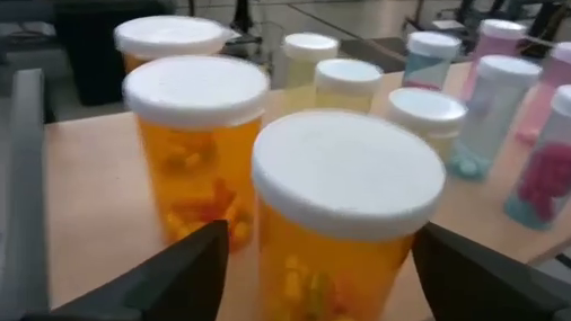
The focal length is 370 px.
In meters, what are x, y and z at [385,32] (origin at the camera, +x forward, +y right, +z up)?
(4.100, 1.113, 1.431)

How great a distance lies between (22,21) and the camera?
2.359 meters

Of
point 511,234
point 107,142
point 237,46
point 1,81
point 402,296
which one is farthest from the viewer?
point 237,46

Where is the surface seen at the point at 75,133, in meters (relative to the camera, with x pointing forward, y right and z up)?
(0.212, -0.122, 0.016)

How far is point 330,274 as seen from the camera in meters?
0.085

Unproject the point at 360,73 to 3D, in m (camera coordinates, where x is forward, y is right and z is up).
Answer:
(0.150, 0.031, 0.035)

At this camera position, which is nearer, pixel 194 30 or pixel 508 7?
pixel 194 30

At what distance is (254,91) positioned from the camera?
113 mm

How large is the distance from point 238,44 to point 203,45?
3.225 m

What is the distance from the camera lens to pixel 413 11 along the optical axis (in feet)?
15.859

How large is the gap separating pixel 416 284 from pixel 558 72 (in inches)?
6.88

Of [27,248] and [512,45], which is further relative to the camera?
[512,45]

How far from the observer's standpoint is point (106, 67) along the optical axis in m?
2.288

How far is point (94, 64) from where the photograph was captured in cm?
225.0

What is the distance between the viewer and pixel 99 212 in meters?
0.159

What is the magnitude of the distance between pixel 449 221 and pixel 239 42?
3.245 meters

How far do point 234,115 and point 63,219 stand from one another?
10.0cm

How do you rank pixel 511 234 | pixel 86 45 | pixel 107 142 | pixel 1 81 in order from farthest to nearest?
1. pixel 1 81
2. pixel 86 45
3. pixel 107 142
4. pixel 511 234

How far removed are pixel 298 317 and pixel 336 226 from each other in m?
0.038

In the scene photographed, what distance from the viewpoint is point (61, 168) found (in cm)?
18.4

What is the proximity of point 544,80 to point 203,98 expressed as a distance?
0.226 metres

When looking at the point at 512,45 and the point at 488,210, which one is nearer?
the point at 488,210

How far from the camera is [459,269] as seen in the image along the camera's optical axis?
0.263ft
